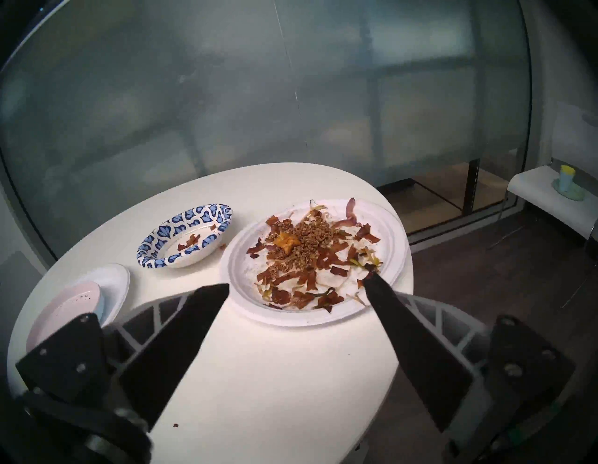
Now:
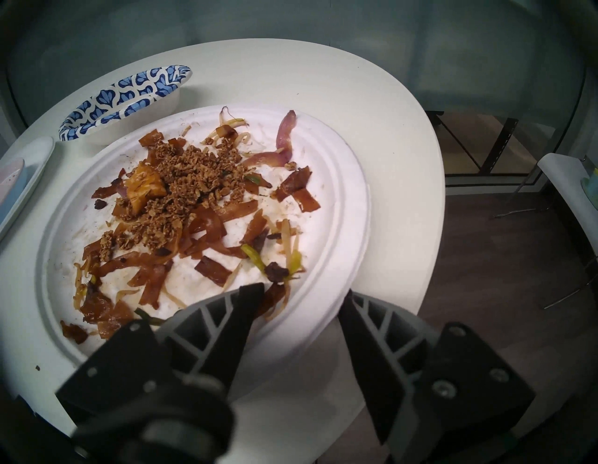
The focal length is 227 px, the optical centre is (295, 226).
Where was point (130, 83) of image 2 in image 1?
[181, 219]
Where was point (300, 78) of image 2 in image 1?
[301, 197]
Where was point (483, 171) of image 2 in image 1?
[465, 211]
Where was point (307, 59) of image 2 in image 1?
[299, 179]
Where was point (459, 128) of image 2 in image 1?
[432, 182]
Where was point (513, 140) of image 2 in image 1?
[483, 174]
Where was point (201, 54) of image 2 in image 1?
[218, 185]
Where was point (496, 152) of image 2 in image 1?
[470, 191]
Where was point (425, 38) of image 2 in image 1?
[379, 128]
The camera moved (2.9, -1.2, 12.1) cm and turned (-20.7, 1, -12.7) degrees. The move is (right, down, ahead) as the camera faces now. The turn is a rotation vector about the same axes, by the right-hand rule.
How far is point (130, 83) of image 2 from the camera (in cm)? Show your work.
In image 1: (181, 219)
Lens distortion: too large to triangulate
Estimated depth ≈ 28.7 cm
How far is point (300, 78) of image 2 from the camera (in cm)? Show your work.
In image 1: (301, 197)
Lens distortion: too large to triangulate
Estimated depth ≈ 31.3 cm
